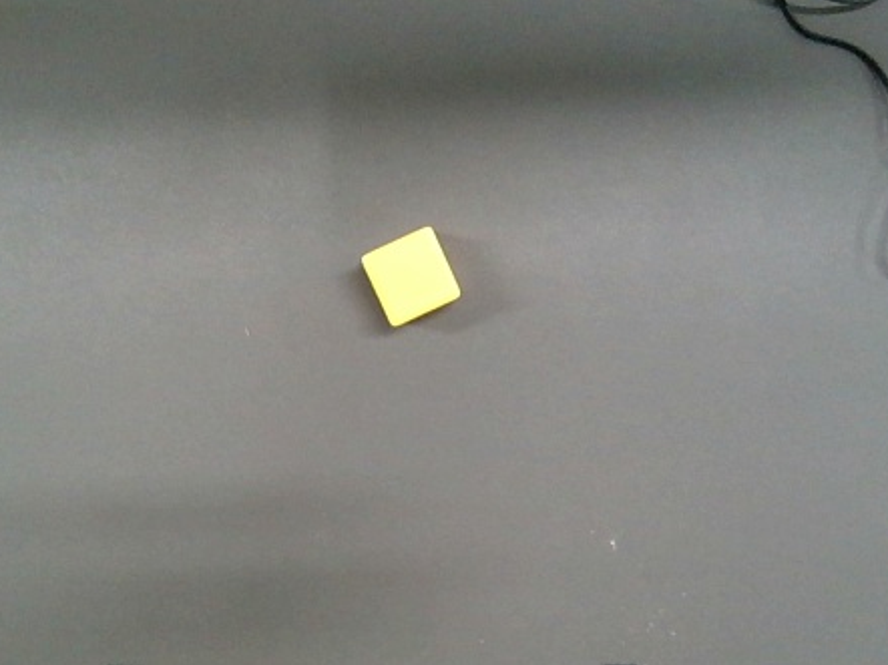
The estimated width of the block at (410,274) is 49 mm.
